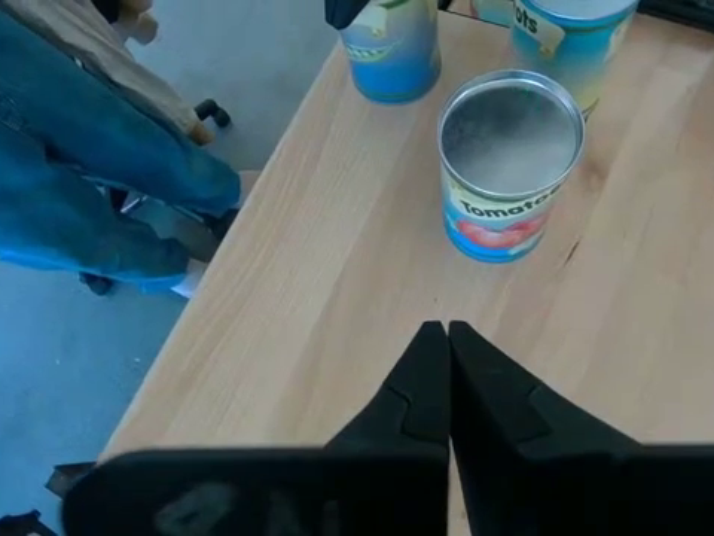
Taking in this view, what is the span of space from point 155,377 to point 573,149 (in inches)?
11.07

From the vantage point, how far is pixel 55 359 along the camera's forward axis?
144.0 cm

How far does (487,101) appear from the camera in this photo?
8.79 inches

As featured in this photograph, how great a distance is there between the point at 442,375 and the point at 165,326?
1443 mm

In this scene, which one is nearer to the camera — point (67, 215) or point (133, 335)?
point (67, 215)

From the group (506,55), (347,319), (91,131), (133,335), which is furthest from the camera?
(133,335)

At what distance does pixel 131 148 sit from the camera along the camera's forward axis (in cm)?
97.9

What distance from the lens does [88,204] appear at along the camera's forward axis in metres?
0.928

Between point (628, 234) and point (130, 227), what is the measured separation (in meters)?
0.998

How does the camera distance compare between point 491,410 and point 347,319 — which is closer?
point 491,410

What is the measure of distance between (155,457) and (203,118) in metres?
1.587

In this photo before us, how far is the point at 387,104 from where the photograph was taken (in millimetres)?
342

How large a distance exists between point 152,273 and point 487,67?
105.2 cm

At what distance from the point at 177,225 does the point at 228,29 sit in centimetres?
71.4

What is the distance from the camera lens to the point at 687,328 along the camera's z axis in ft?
1.291

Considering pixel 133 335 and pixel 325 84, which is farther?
pixel 133 335

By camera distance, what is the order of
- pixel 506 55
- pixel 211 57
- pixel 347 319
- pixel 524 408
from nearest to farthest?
pixel 524 408 < pixel 347 319 < pixel 506 55 < pixel 211 57

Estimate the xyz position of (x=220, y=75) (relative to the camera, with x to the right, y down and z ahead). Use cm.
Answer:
(-44.0, -62.8, 158.3)

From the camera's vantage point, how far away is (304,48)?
61.11 inches

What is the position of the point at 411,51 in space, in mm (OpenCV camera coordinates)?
(34, -133, 289)

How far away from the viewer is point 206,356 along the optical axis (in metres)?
0.315

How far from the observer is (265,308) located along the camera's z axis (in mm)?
316

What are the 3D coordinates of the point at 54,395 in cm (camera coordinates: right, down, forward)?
(-85.3, 36.0, 141.0)
